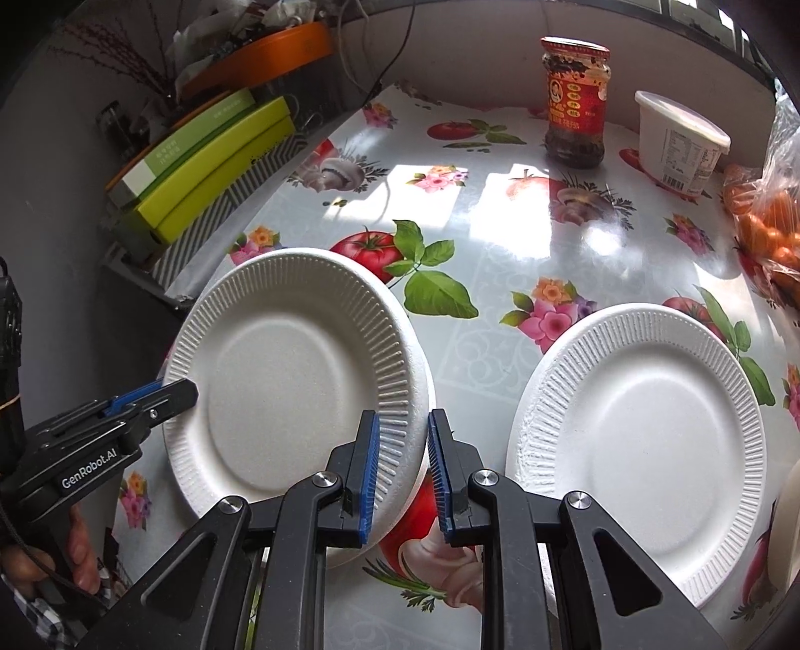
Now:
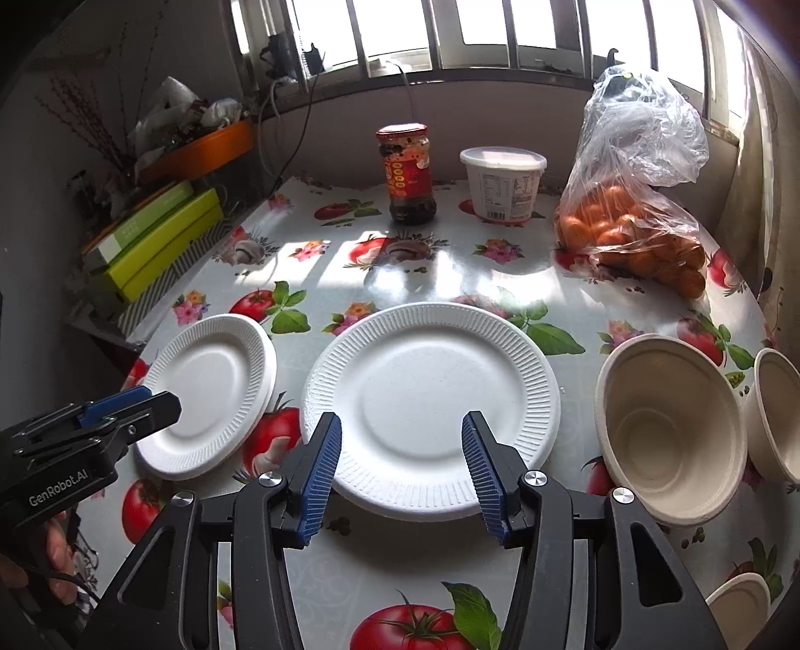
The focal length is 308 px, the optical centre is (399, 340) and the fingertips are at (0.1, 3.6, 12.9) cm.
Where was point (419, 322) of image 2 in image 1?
[652, 338]
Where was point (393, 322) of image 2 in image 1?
[623, 334]
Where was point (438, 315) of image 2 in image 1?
[671, 332]
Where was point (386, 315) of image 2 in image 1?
[613, 319]
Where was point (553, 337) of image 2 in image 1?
[756, 380]
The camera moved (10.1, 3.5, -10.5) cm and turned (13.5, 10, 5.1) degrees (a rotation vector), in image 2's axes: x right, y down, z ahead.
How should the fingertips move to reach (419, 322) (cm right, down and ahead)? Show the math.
In image 1: (652, 338)
Lens distortion: too large to triangulate
Depth ≈ 25.6 cm
Right of the camera = (x - centre x) * depth / focal length = (419 - 399) * 25.6 / 308 = 1.7 cm
Down from the camera = (y - centre y) * depth / focal length = (322 - 340) * 25.6 / 308 = -1.5 cm
Offset = (right, down, depth) - fingertips = (1.7, -1.5, 25.6) - (0.1, 3.6, 12.9) = (1.6, -5.1, 12.7) cm
Between the fingers? no
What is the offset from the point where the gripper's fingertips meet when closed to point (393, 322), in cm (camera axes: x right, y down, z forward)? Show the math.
In image 1: (623, 334)
Lens distortion: too large to triangulate
Depth ≈ 25.6 cm
Right of the camera = (x - centre x) * depth / focal length = (393 - 399) * 25.6 / 308 = -0.5 cm
Down from the camera = (y - centre y) * depth / focal length = (322 - 340) * 25.6 / 308 = -1.5 cm
Offset = (right, down, depth) - fingertips = (-0.5, -1.5, 25.6) - (0.1, 3.6, 12.9) = (-0.6, -5.1, 12.7) cm
Between the fingers? no
